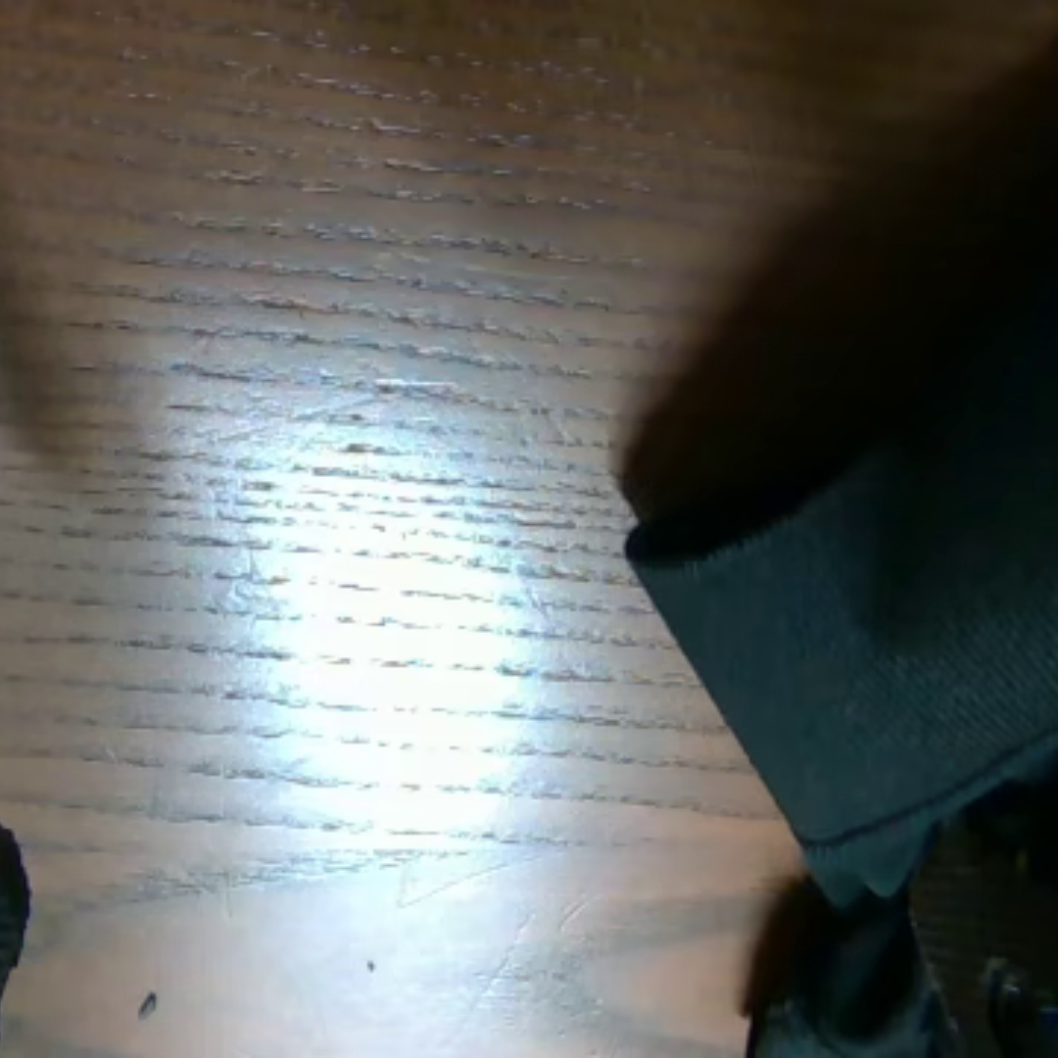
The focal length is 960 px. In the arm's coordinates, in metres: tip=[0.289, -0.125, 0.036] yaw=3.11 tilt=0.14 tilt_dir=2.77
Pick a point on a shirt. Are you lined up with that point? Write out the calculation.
Shirt: pixel (1000, 530)
Where the gripper would land: (425, 608)
Gap right in the picture ≈ 0.066 m
Gap up in the picture ≈ 0.023 m
Picture right, in the arm's axes = (cos(yaw), sin(yaw)) = (cos(3.11), sin(3.11)) = (-1.000, 0.032)
Picture up, in the arm's axes = (-sin(yaw), cos(yaw)) = (-0.032, -1.000)
Move = gap right · picture right + gap up · picture up = 0.066 · (-1.000, 0.032) + 0.023 · (-0.032, -1.000) = (-0.067, -0.021) m
New position = tip + move = (0.289, -0.125) + (-0.067, -0.021) = (0.222, -0.146) m
Distance to move = √((-0.067)² + (-0.021)²) = 0.070 m
Lined up (within 0.02 m)? 0.070 ≥ 0.02, so no
